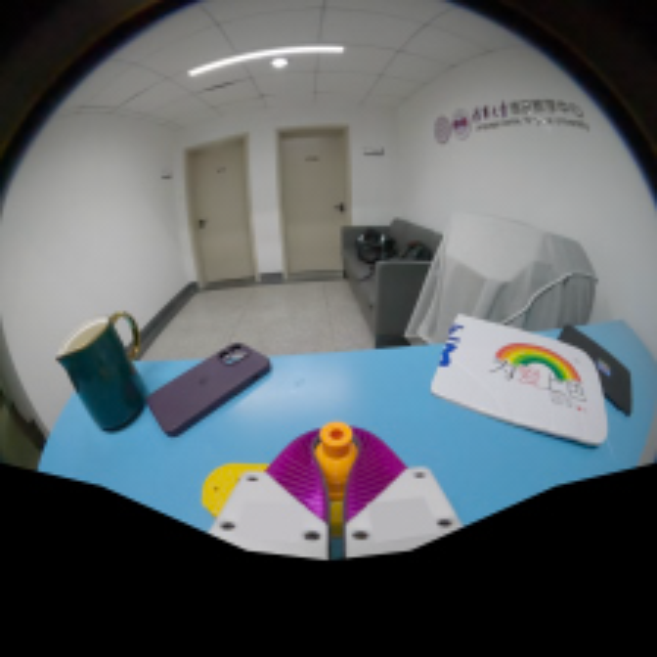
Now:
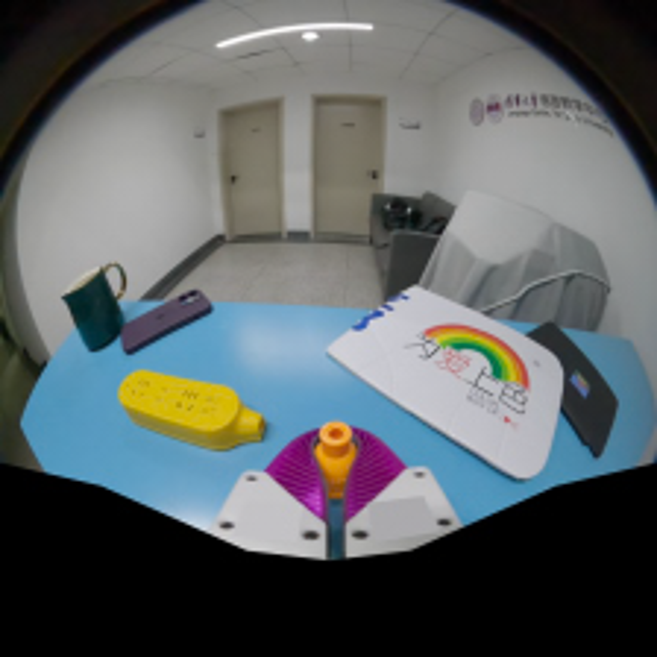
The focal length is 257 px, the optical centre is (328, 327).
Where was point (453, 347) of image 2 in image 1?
[522, 364]
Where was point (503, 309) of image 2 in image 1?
[517, 321]
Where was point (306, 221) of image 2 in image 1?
[278, 262]
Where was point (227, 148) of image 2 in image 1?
[194, 190]
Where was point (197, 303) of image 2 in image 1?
[250, 360]
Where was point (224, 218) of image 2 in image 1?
[195, 265]
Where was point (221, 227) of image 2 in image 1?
[193, 274]
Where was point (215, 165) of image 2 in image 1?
[183, 210]
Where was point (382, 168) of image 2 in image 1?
[349, 200]
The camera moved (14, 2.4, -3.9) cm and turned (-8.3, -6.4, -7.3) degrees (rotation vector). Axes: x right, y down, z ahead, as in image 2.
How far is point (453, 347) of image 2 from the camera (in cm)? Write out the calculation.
Match in image 1: (522, 364)
Lens distortion: too large to triangulate
Depth ≈ 29.7 cm
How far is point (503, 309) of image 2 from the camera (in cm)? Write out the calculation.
Match in image 1: (517, 321)
Lens distortion: too large to triangulate
Depth ≈ 57.0 cm
